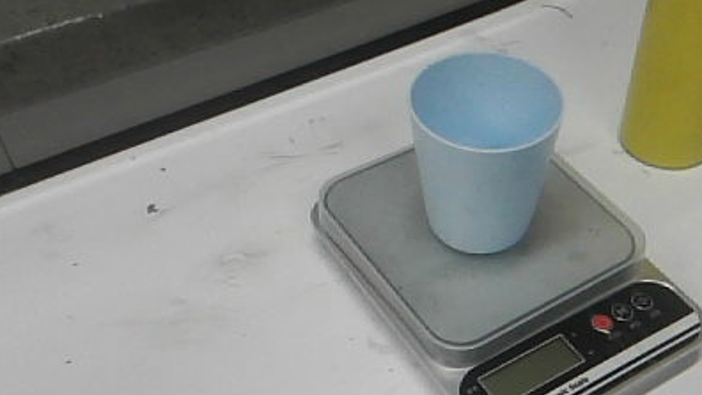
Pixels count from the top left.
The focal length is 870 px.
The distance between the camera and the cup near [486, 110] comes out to 45.5 centimetres.
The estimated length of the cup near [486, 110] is 10.0 centimetres.
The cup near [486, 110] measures 6.5 centimetres across.
